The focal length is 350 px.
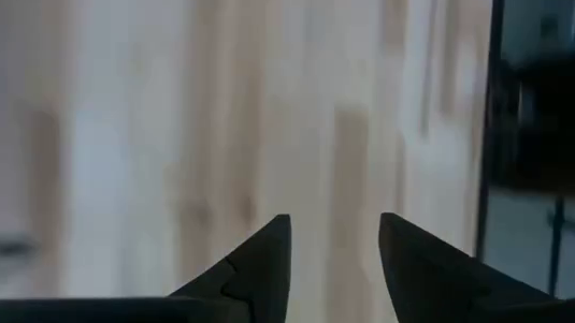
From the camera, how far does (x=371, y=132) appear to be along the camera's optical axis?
0.42 metres

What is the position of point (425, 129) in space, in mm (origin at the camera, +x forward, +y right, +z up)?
(442, 178, 42)

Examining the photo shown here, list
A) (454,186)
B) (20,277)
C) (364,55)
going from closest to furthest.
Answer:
(20,277), (364,55), (454,186)

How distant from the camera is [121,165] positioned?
1.092 feet

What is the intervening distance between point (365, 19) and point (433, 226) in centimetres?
27.8

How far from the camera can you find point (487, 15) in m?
0.47

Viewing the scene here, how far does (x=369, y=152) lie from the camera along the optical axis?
417mm

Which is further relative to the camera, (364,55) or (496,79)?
(496,79)

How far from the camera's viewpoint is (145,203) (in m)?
0.34

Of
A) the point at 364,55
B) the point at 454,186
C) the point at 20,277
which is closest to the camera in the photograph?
the point at 20,277

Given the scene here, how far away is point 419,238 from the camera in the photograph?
84mm

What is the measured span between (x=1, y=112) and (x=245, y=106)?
0.21m

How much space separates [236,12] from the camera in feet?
1.19

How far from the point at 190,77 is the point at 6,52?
0.485ft

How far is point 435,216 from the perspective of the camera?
1.487 feet

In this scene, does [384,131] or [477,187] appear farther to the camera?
[477,187]

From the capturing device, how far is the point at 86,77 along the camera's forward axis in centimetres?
32.1

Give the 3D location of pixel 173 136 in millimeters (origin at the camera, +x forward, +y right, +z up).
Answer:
(346, -111, 24)

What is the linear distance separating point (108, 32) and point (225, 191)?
18.3cm

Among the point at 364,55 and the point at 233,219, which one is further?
the point at 364,55

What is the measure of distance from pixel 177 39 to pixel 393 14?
0.26 metres

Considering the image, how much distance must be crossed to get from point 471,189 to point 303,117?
0.27 meters

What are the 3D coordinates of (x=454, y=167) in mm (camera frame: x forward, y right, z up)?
(460, 226, -9)
